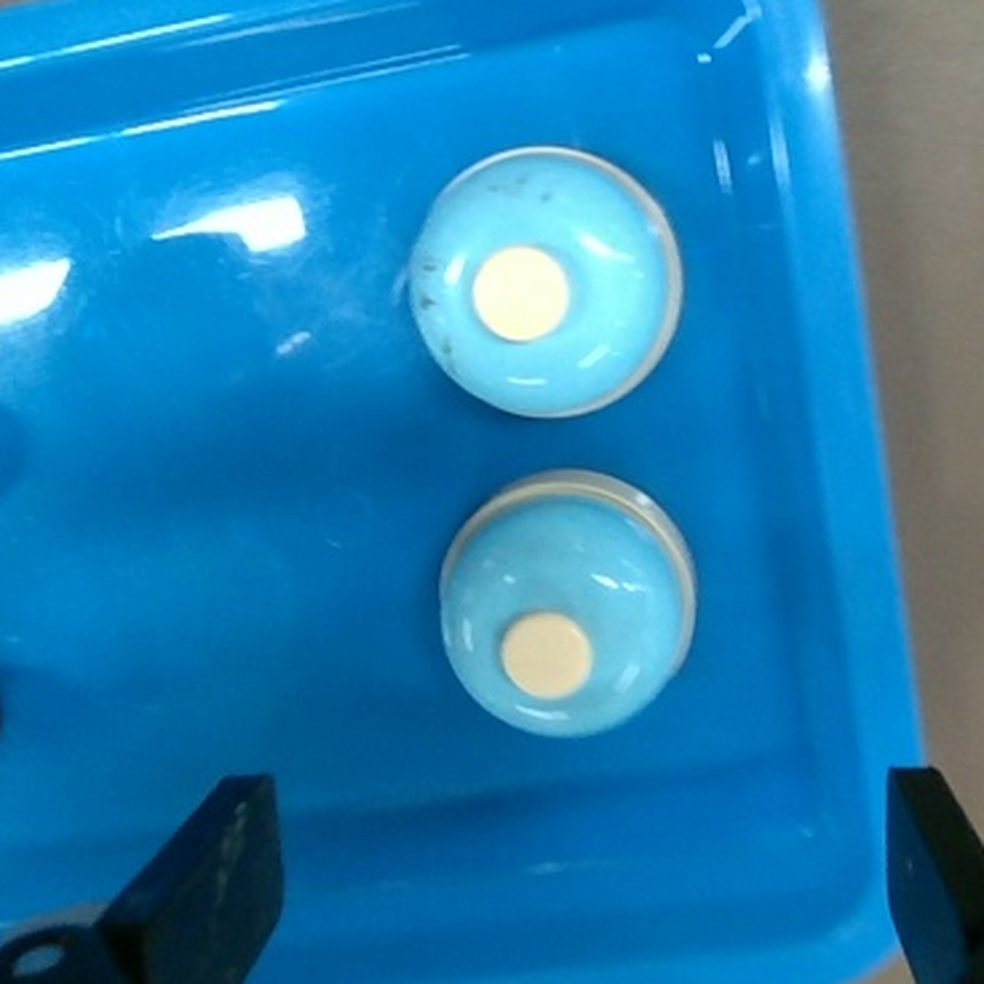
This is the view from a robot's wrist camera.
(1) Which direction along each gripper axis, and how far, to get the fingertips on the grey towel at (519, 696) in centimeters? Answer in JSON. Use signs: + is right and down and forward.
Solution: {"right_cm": null, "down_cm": null, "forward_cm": null}
(2) What is the lateral distance, with direction, from the gripper tips to the bells at (541, 284) in centimeters? Answer in JSON. Positive means right.
Solution: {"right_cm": -1}
